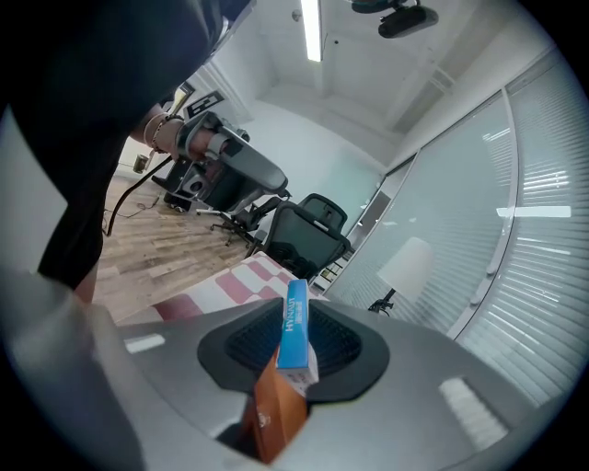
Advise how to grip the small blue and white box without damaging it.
Hold it gently by its sides so that it doesn't get crushed.
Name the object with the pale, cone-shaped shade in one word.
Lamp
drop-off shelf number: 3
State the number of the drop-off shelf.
The drop-off shelf is number 3.
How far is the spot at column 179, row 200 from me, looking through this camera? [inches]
65.7
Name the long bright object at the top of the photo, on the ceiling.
A ceiling light
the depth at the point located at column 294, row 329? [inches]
3.7
